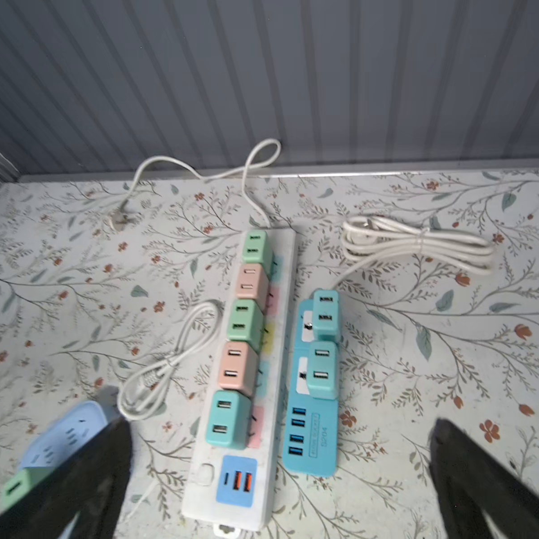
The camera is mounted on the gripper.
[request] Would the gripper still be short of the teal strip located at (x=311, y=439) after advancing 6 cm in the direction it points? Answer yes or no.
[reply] yes
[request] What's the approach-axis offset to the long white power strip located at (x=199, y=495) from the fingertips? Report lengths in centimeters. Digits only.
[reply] 9
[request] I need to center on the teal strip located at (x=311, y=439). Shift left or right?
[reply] right
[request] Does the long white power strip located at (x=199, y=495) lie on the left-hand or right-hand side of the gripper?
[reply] left
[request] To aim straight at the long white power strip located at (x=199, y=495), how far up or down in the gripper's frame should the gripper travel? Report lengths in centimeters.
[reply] 21 down
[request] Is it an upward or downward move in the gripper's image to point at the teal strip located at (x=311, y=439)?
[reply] down
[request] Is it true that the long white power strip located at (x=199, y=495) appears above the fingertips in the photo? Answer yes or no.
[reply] no
